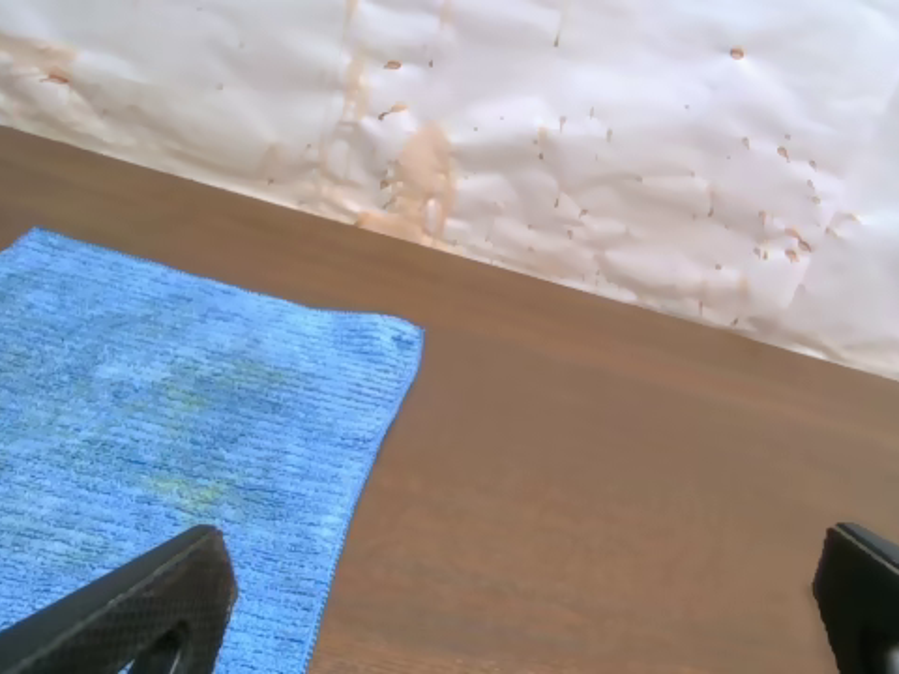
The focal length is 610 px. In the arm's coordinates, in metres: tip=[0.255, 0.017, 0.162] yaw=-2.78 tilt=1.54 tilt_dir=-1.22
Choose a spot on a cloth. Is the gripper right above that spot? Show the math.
Cloth: pixel (132, 450)
Spot straight below the gripper: below the picture
Gap right in the picture ≈ -0.159 m
Gap up in the picture ≈ 0.157 m
Picture right, in the arm's axes = (cos(yaw), sin(yaw)) = (cos(-2.78), sin(-2.78)) = (-0.935, -0.354)
Picture up, in the arm's axes = (-sin(yaw), cos(yaw)) = (0.354, -0.935)
Move = gap right * picture right + gap up * picture up = -0.159 * (-0.935, -0.354) + 0.157 * (0.354, -0.935) = (0.204, -0.091) m
Goal = tip + move = (0.255, 0.017) + (0.204, -0.091) = (0.459, -0.074) m
Distance to move = sqrt(0.204^2 + (-0.091)^2) = 0.223 m
Lined up (within 0.02 m)? 0.223 >= 0.02, so no
